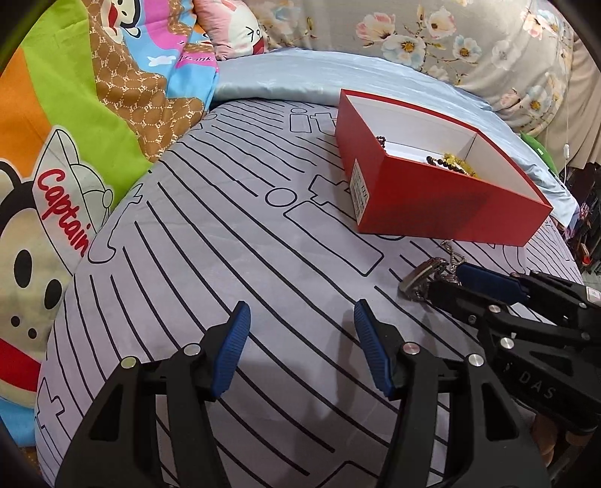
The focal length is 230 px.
extra depth of the surface at (425, 211) over the surface at (300, 419): 0.059 meters.
extra depth of the surface at (254, 265) over the surface at (337, 378): 0.039 meters.
extra depth of the surface at (480, 216) over the surface at (346, 342): 0.030 meters.
